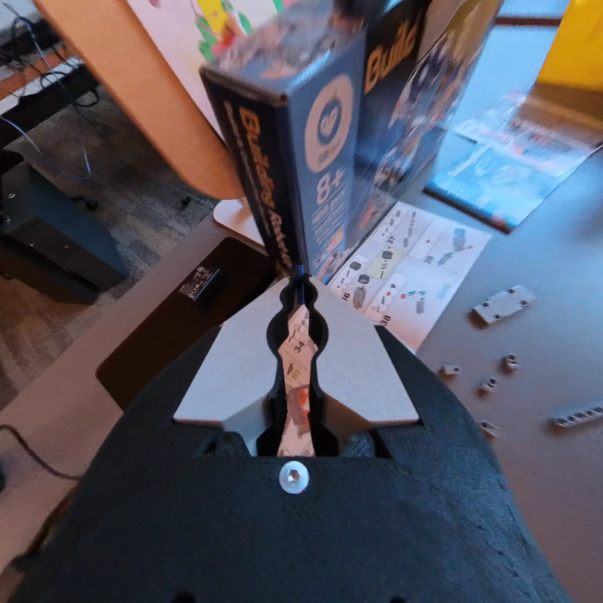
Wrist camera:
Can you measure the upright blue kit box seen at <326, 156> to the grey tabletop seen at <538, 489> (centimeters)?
30.2cm
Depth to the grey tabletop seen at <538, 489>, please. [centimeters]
20.3cm
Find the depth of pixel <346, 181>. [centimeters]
19.8cm
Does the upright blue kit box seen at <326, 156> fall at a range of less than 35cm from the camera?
yes
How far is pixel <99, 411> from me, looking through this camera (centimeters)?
29.7cm
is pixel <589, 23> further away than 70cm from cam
no
